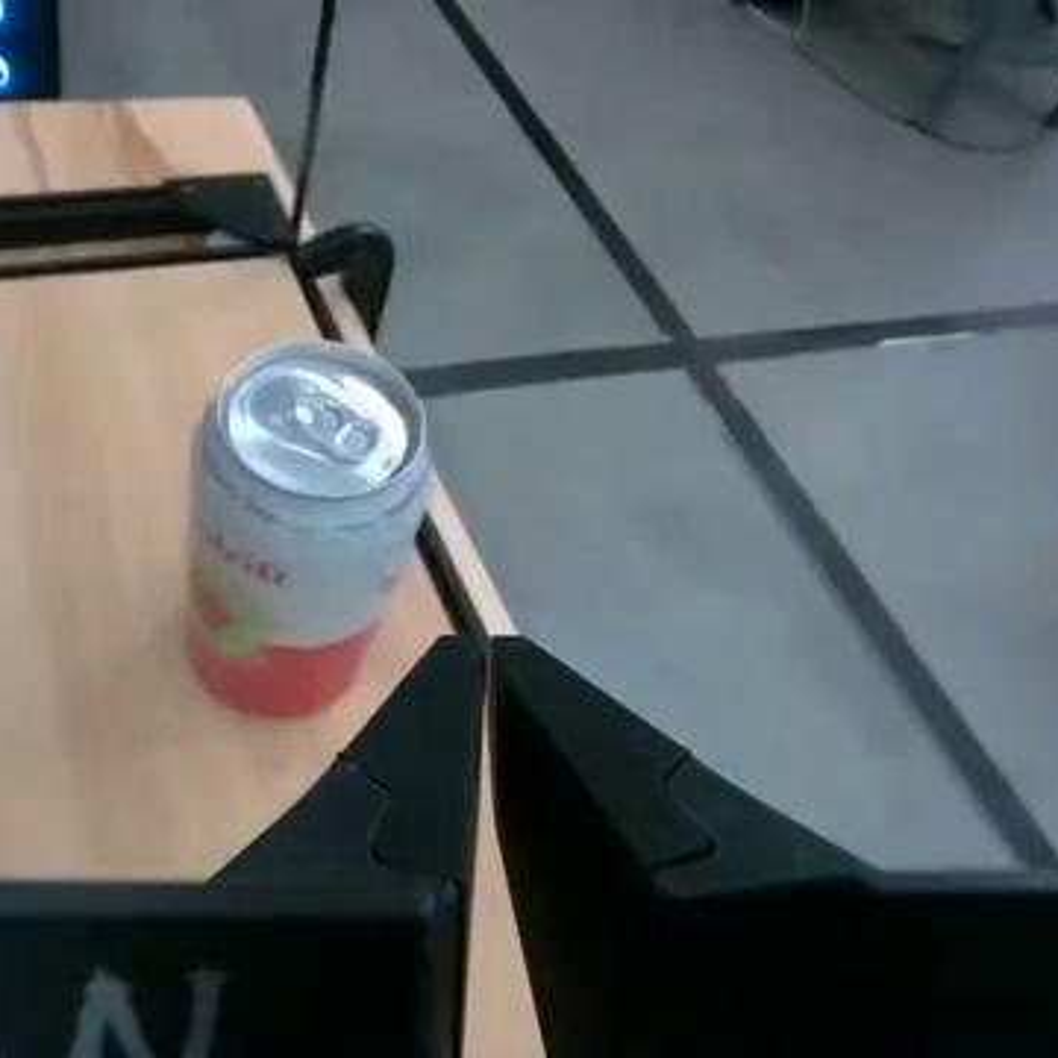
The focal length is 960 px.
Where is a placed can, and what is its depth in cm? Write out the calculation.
Position in the image: (307, 530)
Edges: (191, 526), (417, 531)
Span in pixels = sqrt((417 - 191)^2 + (531 - 526)^2) = 226 px
Real span ≈ 6.0 cm
Distance from the camera = focal length * real span / span in pixels = 960 * 6.0 / 226 = 25.5 cm
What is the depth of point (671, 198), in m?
2.150
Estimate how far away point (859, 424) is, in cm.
180.3
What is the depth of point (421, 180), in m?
2.003
